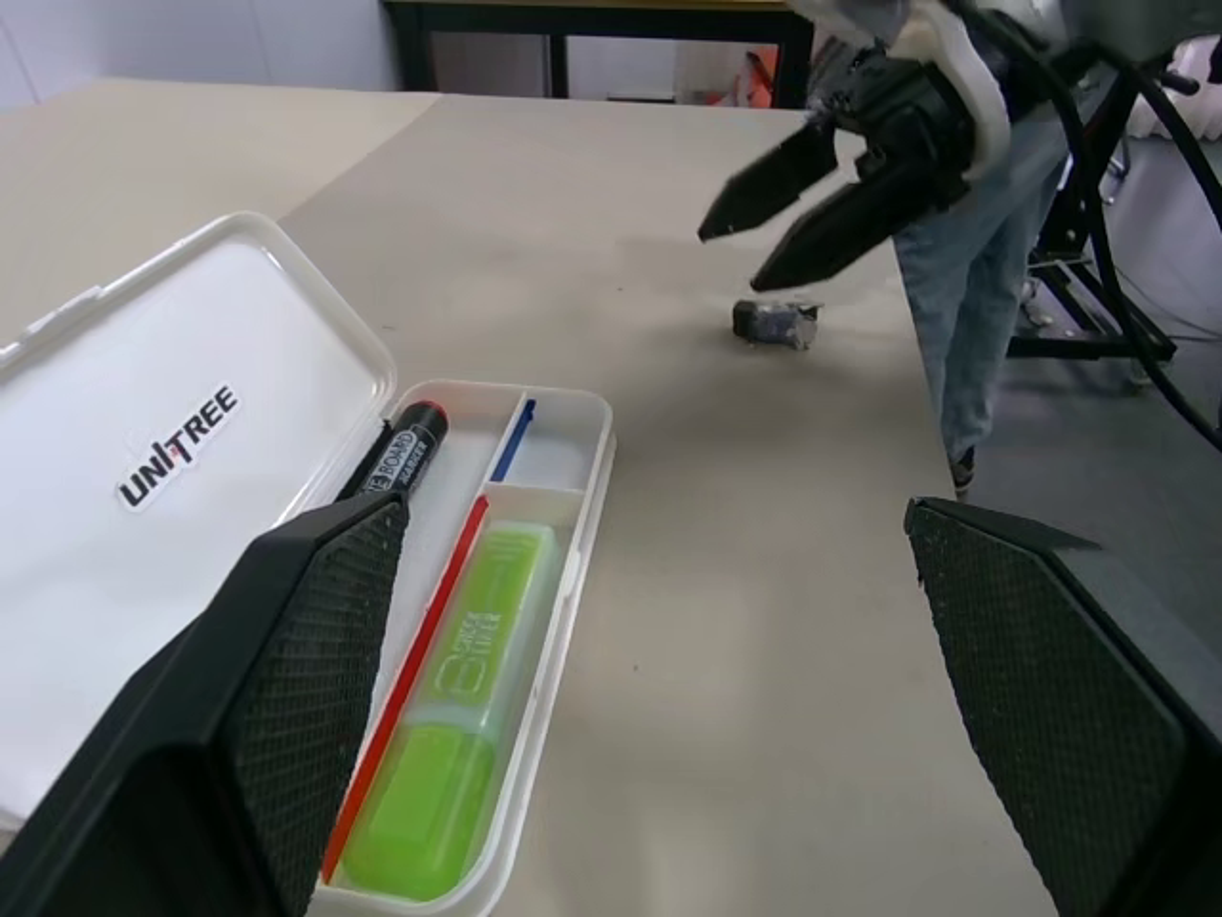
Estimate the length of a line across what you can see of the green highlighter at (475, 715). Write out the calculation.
Real size ≈ 2.7 cm
Endpoints: (414, 689), (512, 732)
Apparent size = sqrt((512 - 414)^2 + (732 - 689)^2) = 107 px
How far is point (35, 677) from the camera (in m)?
0.166
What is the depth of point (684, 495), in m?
0.276
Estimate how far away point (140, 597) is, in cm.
19.2
